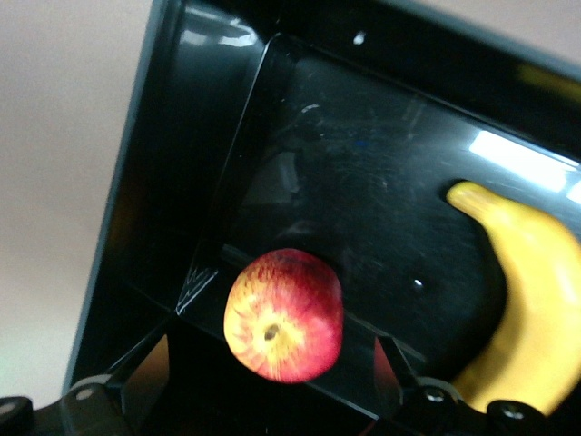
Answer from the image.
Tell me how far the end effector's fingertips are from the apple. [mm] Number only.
25

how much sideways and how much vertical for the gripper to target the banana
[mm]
right 139 / down 17

